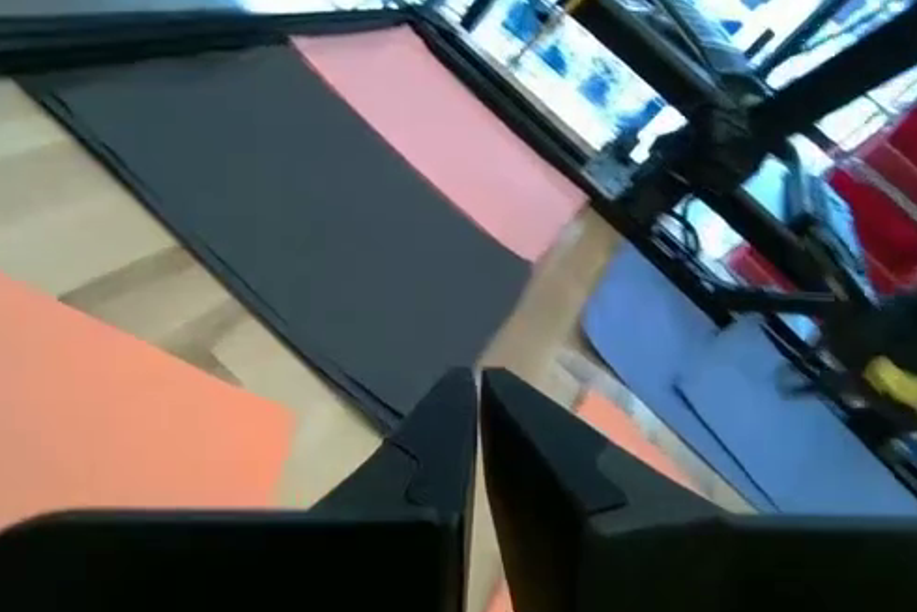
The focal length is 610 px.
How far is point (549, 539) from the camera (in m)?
0.07
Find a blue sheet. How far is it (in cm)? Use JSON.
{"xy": [816, 468], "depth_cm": 61.7}
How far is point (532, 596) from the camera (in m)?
0.08
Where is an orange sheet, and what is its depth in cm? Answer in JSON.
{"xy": [483, 167], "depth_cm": 62.3}
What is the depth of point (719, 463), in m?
0.52
